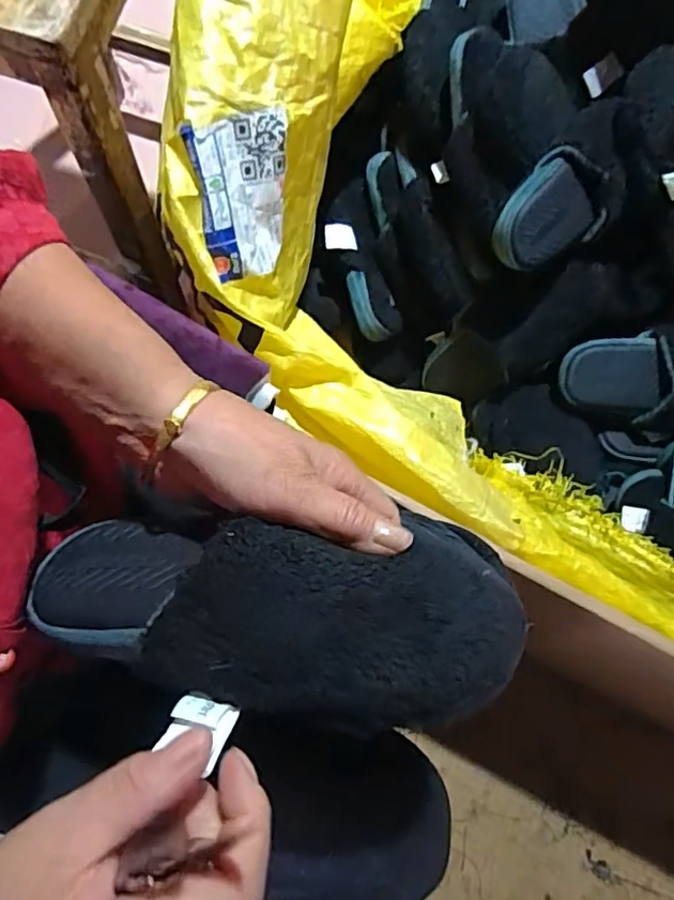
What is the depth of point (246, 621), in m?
0.228
